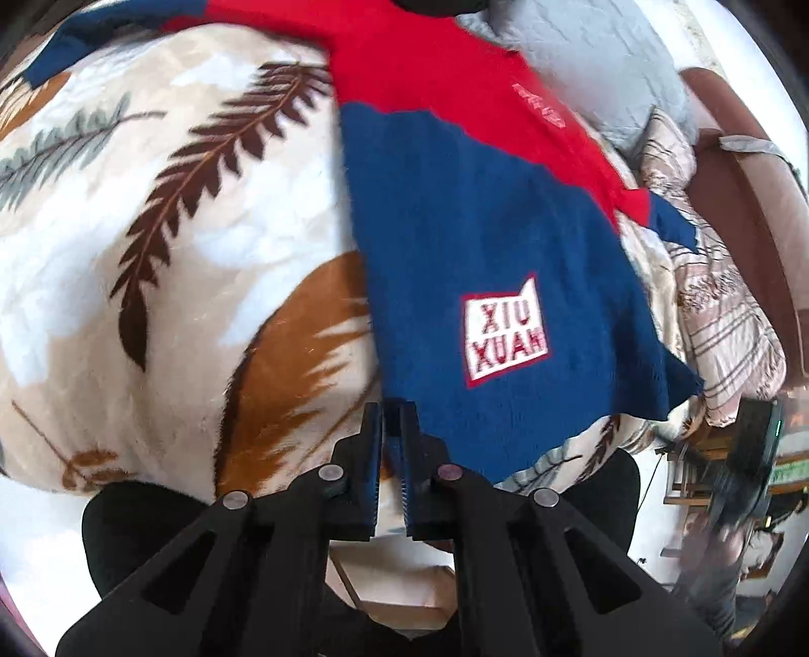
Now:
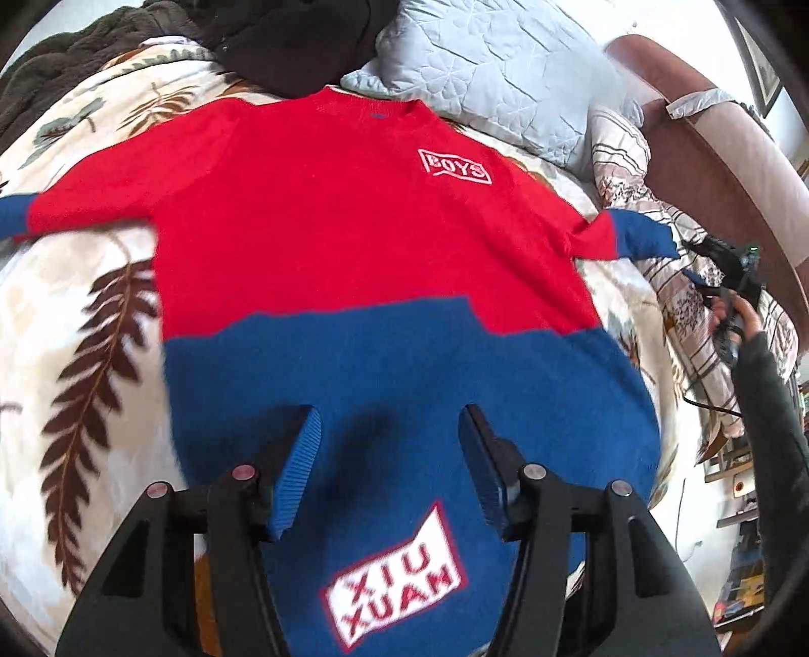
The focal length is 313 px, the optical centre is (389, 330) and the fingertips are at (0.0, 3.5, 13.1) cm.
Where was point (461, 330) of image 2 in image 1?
[543, 186]
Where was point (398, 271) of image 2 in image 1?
[504, 136]
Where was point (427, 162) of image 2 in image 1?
[520, 93]
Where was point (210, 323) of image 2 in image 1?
[385, 105]
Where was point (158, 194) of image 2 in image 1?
[335, 27]
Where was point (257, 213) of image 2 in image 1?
[414, 65]
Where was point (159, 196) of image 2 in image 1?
[336, 29]
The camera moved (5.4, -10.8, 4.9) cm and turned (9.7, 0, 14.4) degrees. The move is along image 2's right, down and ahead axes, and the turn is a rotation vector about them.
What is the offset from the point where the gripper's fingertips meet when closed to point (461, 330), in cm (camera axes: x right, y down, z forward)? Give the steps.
Match in image 1: (543, 186)
Lens distortion: too large to triangulate
Depth by eye ~ 19.0 cm
Right of the camera = (x - centre x) * depth / focal length = (461 - 389) * 19.0 / 313 = 4.4 cm
Down from the camera = (y - centre y) * depth / focal length = (330 - 330) * 19.0 / 313 = 0.0 cm
From the fingertips = (right, down, depth) - fingertips = (4.4, 0.0, 19.0) - (0.0, 3.5, 13.1) = (4.4, -3.5, 5.9) cm
Between the fingers? no
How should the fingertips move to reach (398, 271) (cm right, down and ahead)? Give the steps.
Match in image 1: (504, 136)
Lens distortion: too large to triangulate
Depth by eye ~ 19.8 cm
Right of the camera = (x - centre x) * depth / focal length = (398 - 389) * 19.8 / 313 = 0.6 cm
Down from the camera = (y - centre y) * depth / focal length = (271 - 330) * 19.8 / 313 = -3.7 cm
From the fingertips = (right, down, depth) - fingertips = (0.6, -3.7, 19.8) - (0.0, 3.5, 13.1) = (0.6, -7.2, 6.7) cm
Between the fingers? no
